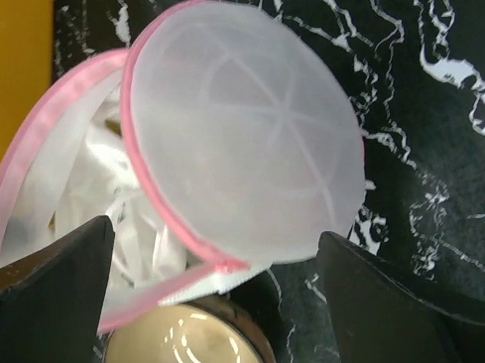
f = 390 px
> Does the end effector have to travel left to line up with the tan bowl at (193, 362)? Write 1 for yes and 0 for no.
1
